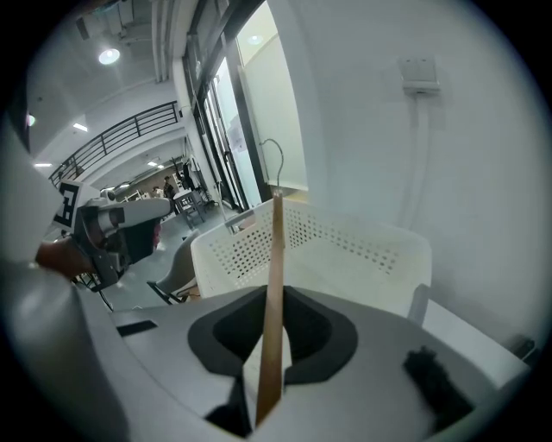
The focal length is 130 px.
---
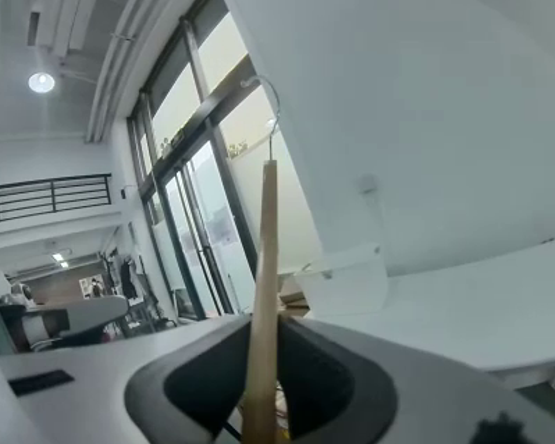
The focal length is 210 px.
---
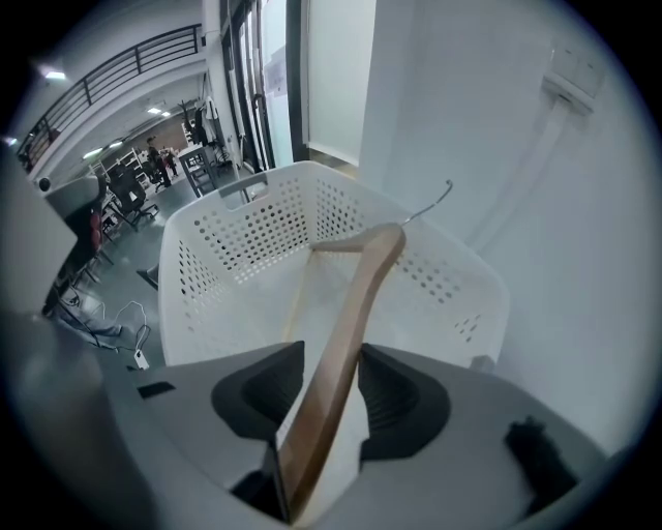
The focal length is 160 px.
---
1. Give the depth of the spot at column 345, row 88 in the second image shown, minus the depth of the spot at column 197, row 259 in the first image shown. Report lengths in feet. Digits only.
2.7
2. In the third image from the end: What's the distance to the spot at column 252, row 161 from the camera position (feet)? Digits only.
4.5
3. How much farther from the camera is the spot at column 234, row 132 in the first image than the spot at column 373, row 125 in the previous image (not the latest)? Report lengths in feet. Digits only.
1.5
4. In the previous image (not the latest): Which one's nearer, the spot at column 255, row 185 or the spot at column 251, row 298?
spot at column 255, row 185
